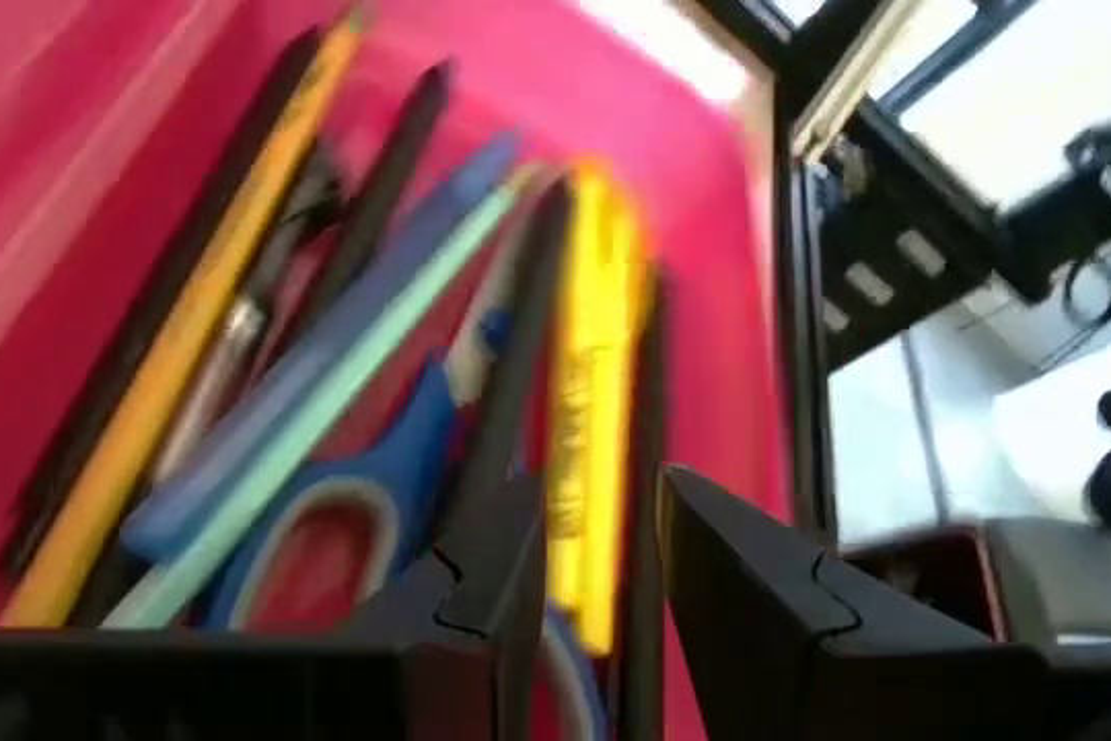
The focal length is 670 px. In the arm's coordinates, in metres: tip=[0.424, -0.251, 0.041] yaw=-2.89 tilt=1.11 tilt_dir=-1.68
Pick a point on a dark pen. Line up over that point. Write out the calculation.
Dark pen: at (379, 175)
Spot straight below the gripper: (444, 574)
Gap right in the picture ≈ -0.034 m
Gap up in the picture ≈ 0.096 m
Picture right, in the arm's axes = (cos(yaw), sin(yaw)) = (cos(-2.89), sin(-2.89)) = (-0.969, -0.249)
Picture up, in the arm's axes = (-sin(yaw), cos(yaw)) = (0.249, -0.969)
Move = gap right × picture right + gap up × picture up = -0.034 × (-0.969, -0.249) + 0.096 × (0.249, -0.969) = (0.057, -0.085) m
Goal = tip + move = (0.424, -0.251) + (0.057, -0.085) = (0.481, -0.336) m
Distance to move = √(0.057² + (-0.085)²) = 0.102 m
Already lined up (within 0.02 m)? 0.102 ≥ 0.02, so no
